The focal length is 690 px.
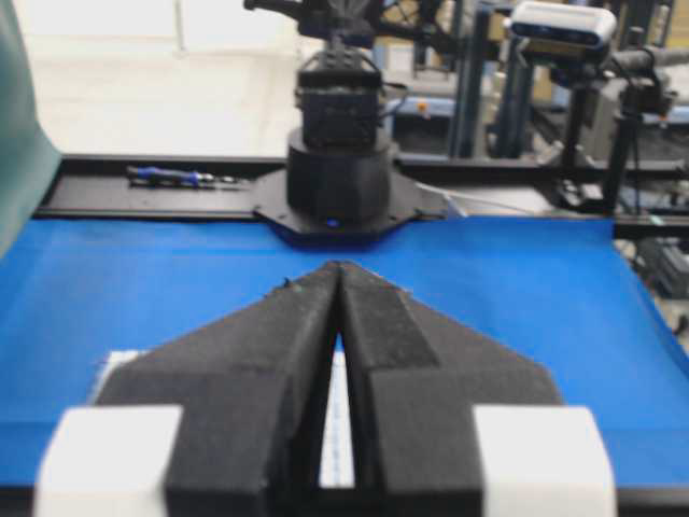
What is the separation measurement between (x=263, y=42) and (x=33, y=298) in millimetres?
4149

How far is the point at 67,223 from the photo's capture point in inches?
31.62

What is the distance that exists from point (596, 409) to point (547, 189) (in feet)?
2.922

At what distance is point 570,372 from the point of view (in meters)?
0.093

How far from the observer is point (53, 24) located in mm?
4605

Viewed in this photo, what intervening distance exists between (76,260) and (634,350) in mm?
713

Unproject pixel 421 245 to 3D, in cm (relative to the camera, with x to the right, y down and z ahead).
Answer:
(9.9, -1.0, 76.7)

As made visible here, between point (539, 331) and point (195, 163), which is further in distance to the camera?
point (195, 163)

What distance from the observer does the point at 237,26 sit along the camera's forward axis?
4506 mm

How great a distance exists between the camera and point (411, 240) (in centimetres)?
77.4

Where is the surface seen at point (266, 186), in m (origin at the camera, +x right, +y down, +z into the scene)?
(-0.082, -0.083, 0.844)

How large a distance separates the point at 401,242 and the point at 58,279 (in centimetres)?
36.6

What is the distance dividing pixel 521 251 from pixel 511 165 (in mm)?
219

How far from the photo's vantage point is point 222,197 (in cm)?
86.3

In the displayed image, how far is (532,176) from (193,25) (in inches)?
157.47

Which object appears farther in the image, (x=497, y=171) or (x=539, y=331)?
(x=497, y=171)

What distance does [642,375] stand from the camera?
0.090 meters

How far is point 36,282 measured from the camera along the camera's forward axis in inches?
27.39

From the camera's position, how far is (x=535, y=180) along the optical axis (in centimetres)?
94.5

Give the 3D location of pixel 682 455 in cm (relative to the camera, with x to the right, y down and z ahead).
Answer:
(4.5, 2.6, 8.8)
